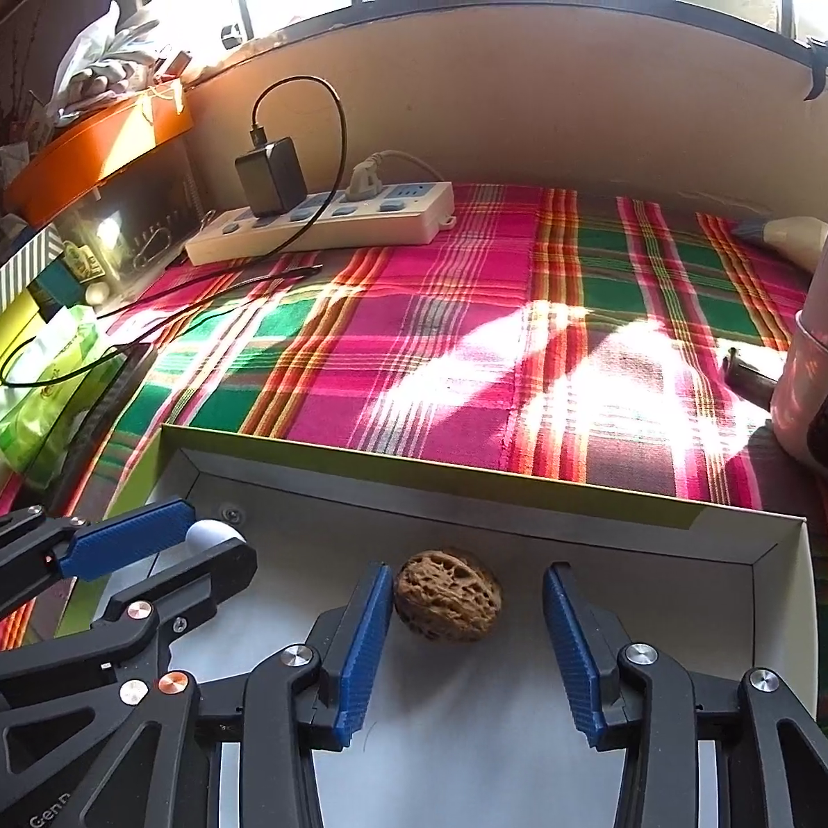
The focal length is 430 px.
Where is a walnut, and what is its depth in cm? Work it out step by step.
Pixel: (448, 594)
Edges: (394, 594), (502, 597)
Size in the image = sqrt((502 - 394)^2 + (597 - 594)^2) = 108 px
Real size ≈ 3.0 cm
Depth = focal length * real size / size in the image = 430 * 3.0 / 108 = 11.9 cm
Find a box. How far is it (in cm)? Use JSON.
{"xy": [783, 556], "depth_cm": 10.7}
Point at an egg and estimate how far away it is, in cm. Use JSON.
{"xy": [212, 535], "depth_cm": 12.8}
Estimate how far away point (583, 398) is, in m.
0.179
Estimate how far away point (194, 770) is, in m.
0.048
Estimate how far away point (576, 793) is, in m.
0.095
